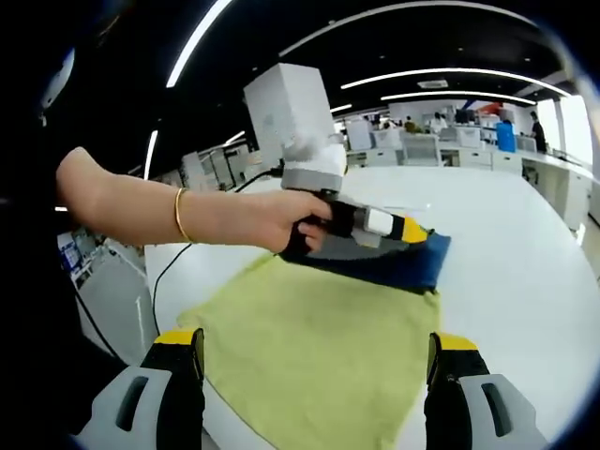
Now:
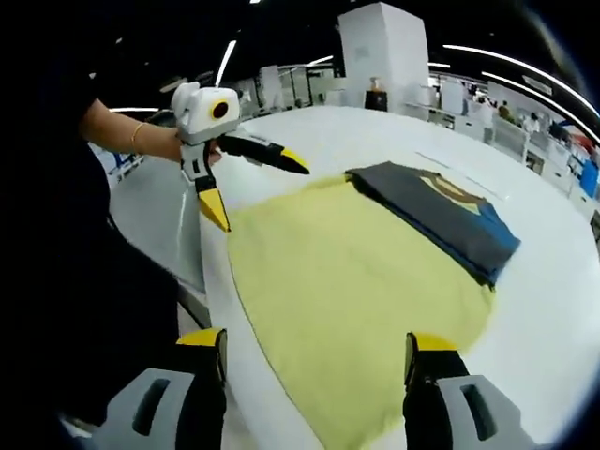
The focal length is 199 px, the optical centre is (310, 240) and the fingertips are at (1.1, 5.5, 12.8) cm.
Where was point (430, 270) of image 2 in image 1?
[370, 305]
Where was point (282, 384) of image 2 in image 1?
[274, 445]
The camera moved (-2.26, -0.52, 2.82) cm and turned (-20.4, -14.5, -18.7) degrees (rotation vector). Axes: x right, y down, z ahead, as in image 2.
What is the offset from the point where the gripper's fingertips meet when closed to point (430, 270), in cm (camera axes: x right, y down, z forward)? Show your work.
Same point in image 1: (370, 305)
Lens distortion: too large to triangulate
Depth ≈ 19.5 cm
Right of the camera ≈ 13.6 cm
Down from the camera ≈ 3.4 cm
From the fingertips = (right, down, depth) - fingertips = (13.6, 3.4, 19.5) - (1.1, 5.5, 12.8) = (12.5, -2.1, 6.7) cm
Between the fingers? no
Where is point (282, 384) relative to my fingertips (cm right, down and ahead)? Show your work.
Same point in image 1: (274, 445)
Lens distortion: too large to triangulate
Depth ≈ 14.1 cm
Right of the camera ≈ -2.5 cm
Down from the camera ≈ 12.8 cm
From the fingertips = (right, down, depth) - fingertips = (-2.5, 12.8, 14.1) - (1.1, 5.5, 12.8) = (-3.6, 7.3, 1.3) cm
Between the fingers? no
